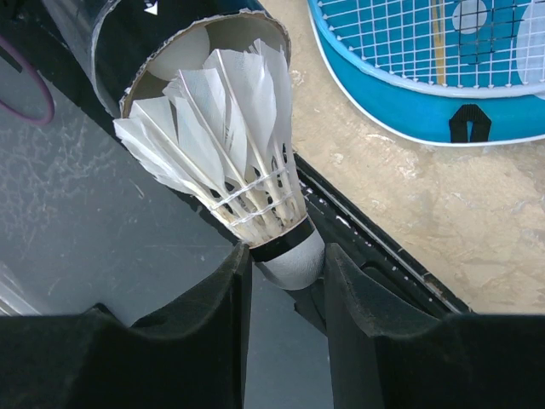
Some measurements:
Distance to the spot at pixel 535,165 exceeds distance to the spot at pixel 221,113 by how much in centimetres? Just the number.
15.1
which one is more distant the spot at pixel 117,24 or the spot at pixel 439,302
spot at pixel 439,302
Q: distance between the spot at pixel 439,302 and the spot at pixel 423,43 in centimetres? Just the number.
23.6
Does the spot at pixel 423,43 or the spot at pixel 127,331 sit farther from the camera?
spot at pixel 423,43
